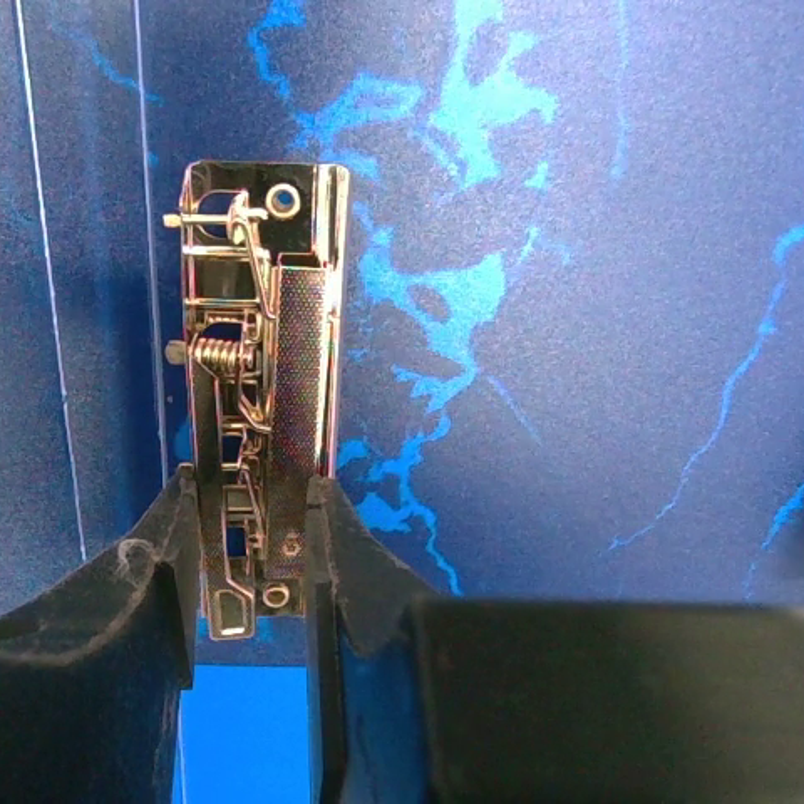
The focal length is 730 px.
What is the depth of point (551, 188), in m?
0.13
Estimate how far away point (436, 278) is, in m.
0.13
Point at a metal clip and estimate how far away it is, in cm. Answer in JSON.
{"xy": [260, 252], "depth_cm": 12.2}
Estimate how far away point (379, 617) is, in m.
0.08
